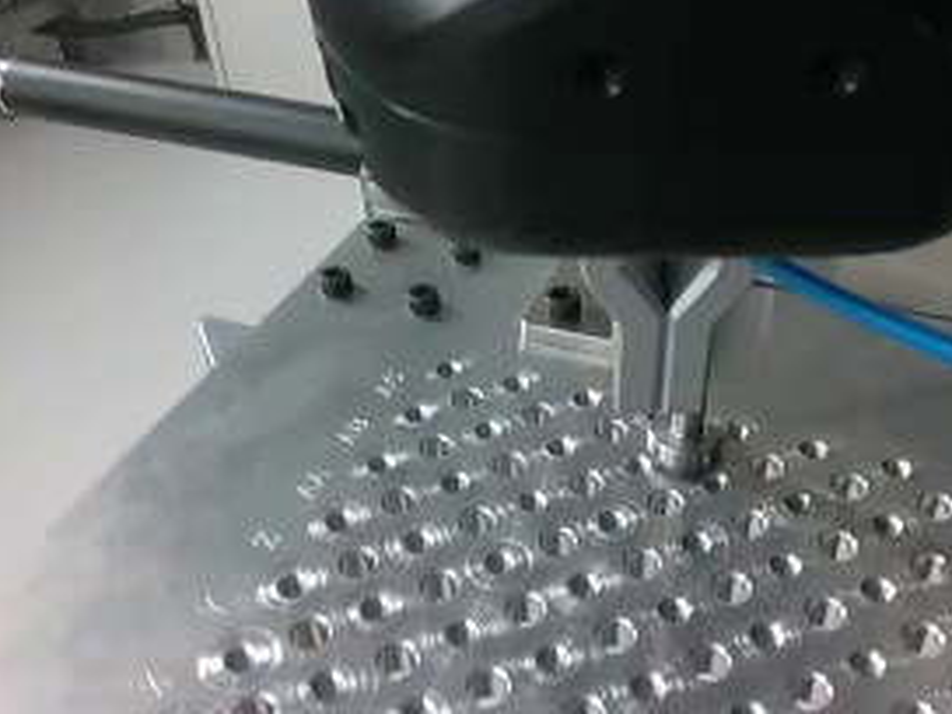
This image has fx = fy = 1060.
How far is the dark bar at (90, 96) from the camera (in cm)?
51.1
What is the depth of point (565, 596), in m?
0.23
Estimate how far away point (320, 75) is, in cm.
179.1
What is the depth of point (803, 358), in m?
0.30
